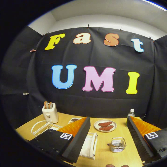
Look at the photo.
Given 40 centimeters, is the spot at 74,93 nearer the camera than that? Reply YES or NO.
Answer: NO
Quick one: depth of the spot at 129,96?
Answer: I'd say 74.1 centimeters.
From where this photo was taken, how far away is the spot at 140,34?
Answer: 69.1 centimeters.
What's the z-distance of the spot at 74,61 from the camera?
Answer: The camera is 83.5 centimeters from the spot at 74,61.
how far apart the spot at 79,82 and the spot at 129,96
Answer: ~59.5 centimeters
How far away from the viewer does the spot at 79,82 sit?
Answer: 81.9 centimeters or so.
